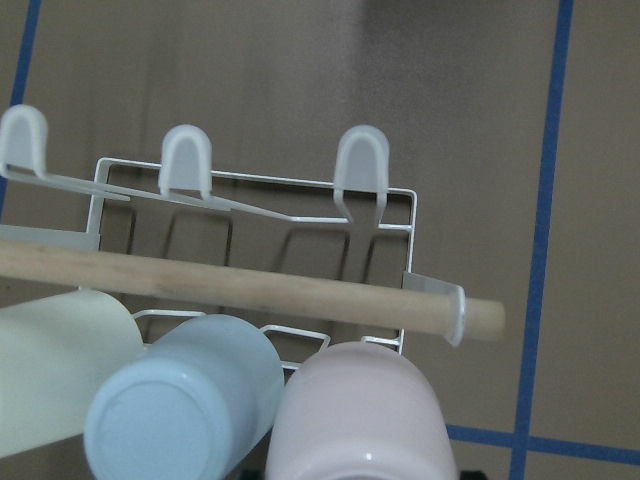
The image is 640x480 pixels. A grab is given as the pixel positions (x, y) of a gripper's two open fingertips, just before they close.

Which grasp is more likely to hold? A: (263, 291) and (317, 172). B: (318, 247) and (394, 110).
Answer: B

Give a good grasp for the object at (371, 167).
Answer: [[310, 178], [408, 178]]

